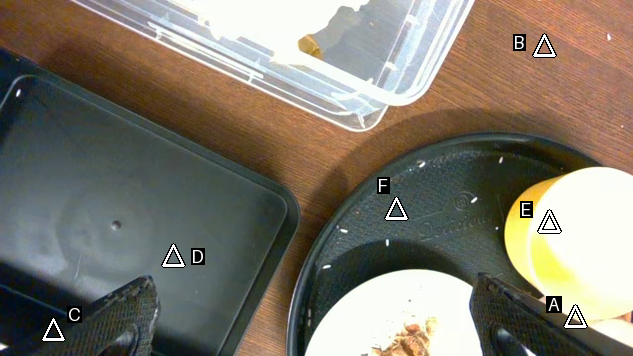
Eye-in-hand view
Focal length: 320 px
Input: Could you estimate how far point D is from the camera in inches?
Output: 10.7 in
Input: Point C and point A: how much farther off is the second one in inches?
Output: 7.5 in
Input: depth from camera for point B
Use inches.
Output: 12.2 in
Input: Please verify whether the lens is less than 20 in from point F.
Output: yes
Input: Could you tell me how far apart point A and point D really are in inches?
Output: 13.0 in
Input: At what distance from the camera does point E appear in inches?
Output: 11.7 in
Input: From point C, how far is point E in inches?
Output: 14.1 in
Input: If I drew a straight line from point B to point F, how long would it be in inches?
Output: 8.5 in
